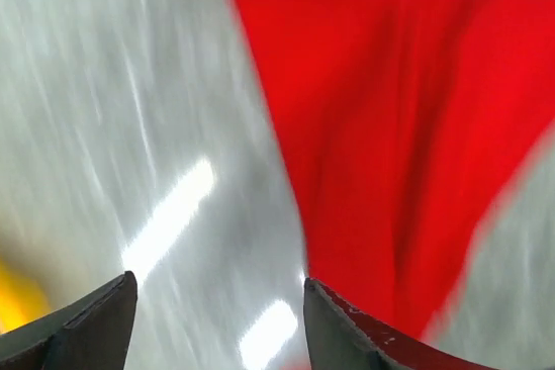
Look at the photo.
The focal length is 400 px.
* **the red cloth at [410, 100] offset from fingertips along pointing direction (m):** 0.172
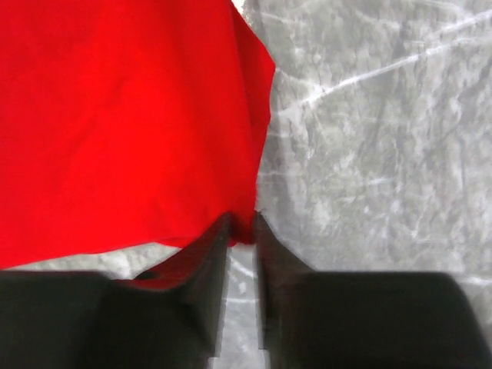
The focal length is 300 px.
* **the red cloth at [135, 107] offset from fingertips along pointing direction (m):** 0.053
